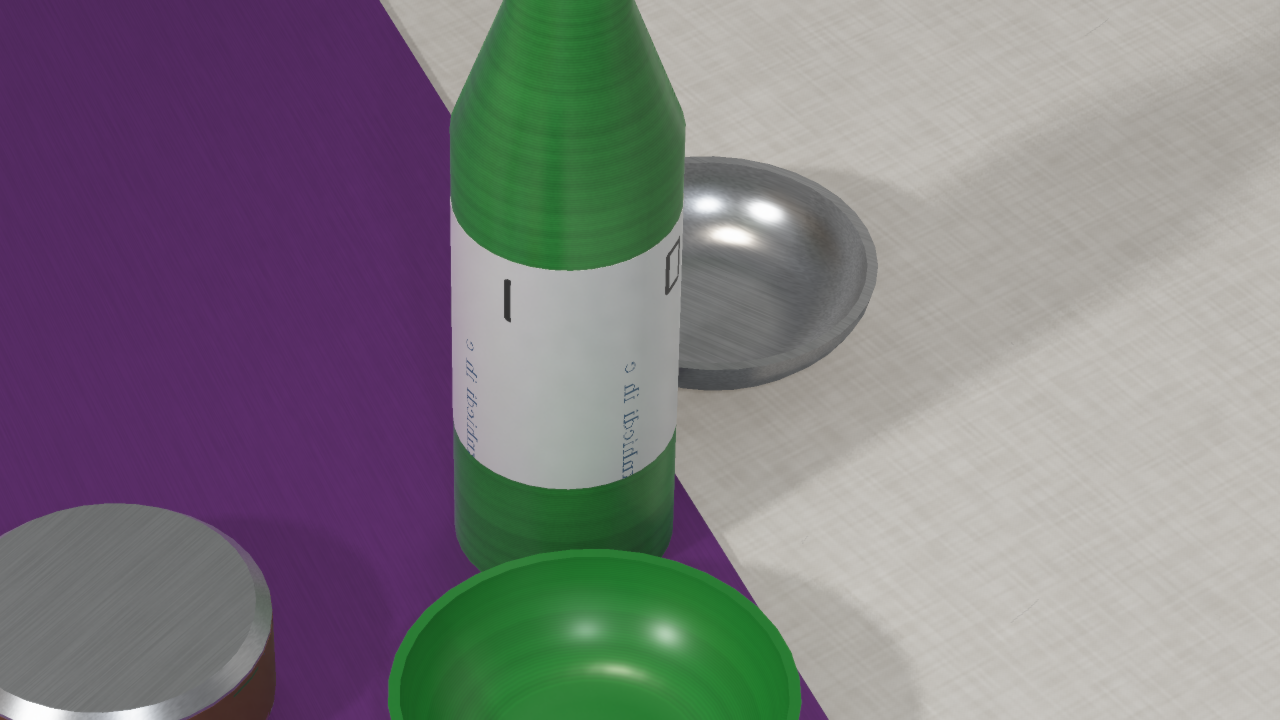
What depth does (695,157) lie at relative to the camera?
131.4cm

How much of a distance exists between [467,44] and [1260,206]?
251 millimetres

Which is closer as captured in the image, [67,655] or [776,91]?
[67,655]

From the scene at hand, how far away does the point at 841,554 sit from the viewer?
1228mm

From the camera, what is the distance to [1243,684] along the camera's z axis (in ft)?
3.914

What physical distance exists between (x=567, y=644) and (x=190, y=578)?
0.331ft

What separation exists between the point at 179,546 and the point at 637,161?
0.533 ft

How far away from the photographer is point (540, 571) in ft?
3.869

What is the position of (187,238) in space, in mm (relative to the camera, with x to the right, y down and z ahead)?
(-133, -36, 1320)

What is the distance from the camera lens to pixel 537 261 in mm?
1132

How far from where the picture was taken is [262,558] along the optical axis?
1.218 m

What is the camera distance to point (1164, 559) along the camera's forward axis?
1229 mm

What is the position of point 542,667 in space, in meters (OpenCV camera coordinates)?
(-0.026, 0.081, 1.180)

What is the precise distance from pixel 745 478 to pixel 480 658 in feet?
0.374

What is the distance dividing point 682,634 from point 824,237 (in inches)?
6.67

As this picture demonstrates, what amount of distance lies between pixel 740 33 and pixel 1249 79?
0.521 ft

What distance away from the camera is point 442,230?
4.347 feet

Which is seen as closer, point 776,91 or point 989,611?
point 989,611

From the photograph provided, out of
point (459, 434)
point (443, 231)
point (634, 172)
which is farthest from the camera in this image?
point (443, 231)

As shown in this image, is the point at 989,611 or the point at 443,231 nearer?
the point at 989,611

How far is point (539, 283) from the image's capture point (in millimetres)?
1137

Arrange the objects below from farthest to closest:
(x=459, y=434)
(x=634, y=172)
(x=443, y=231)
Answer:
(x=443, y=231) > (x=459, y=434) > (x=634, y=172)

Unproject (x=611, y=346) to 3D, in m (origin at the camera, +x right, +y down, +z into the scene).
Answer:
(-0.007, -0.003, 1.153)
